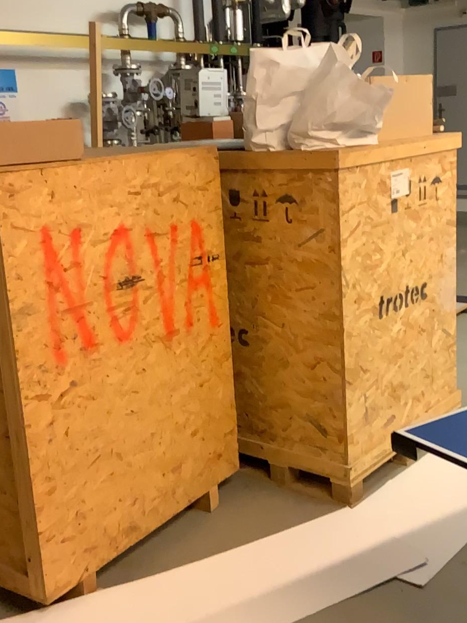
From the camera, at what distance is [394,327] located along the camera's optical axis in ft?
10.8

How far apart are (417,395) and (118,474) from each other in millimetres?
1441

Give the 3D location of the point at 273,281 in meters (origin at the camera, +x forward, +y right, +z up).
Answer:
(3.17, 0.16, 0.12)

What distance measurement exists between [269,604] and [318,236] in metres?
1.28

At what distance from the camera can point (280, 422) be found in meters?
3.31

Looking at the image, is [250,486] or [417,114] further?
[250,486]

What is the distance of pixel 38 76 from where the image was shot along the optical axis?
4329 millimetres

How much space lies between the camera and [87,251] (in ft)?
8.24

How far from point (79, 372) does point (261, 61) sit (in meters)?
1.34

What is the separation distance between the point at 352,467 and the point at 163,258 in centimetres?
114

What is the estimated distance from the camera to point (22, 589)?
2589 millimetres

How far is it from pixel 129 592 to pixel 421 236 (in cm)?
184

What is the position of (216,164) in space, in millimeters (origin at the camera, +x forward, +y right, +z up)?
(3140, -67, 576)

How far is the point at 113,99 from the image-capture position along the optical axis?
4.56 m

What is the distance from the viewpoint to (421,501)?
312cm

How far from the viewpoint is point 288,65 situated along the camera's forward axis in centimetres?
292

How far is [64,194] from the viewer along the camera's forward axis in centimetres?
240

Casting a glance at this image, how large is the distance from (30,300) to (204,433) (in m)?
1.07

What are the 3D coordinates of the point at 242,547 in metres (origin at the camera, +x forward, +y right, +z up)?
(2.90, 0.03, -0.84)
